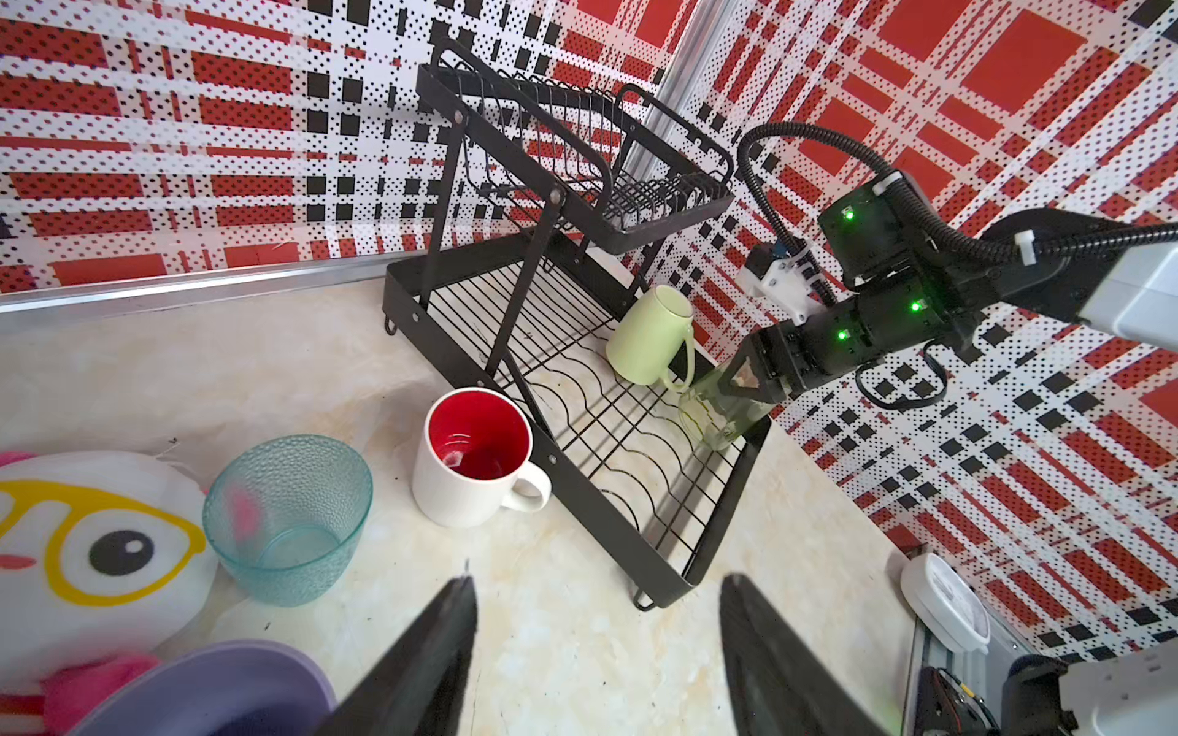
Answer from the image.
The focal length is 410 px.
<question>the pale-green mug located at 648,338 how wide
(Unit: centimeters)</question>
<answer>9.8 cm</answer>
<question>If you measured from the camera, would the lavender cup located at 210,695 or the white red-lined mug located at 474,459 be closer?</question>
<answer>The lavender cup</answer>
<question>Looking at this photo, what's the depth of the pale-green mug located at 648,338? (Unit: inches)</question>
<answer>19.8 in</answer>
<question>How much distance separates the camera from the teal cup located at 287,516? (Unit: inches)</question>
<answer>11.5 in</answer>
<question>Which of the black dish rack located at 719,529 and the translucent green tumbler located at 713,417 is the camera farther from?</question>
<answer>The translucent green tumbler</answer>
